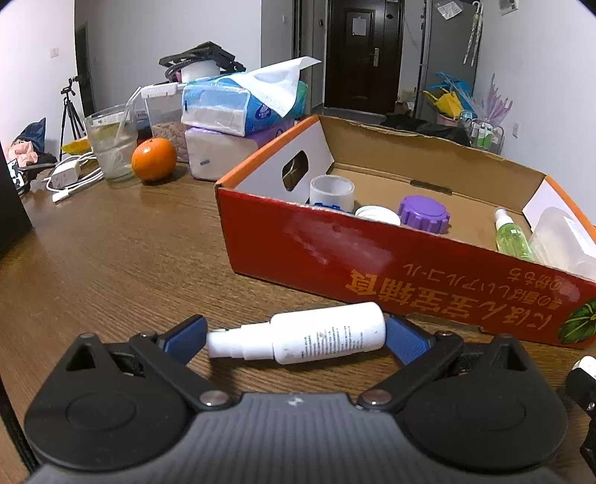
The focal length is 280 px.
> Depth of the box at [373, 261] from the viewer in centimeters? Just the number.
15.4
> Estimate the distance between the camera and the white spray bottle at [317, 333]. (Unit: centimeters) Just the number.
13.4
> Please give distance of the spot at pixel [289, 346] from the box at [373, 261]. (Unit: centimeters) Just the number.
6.6
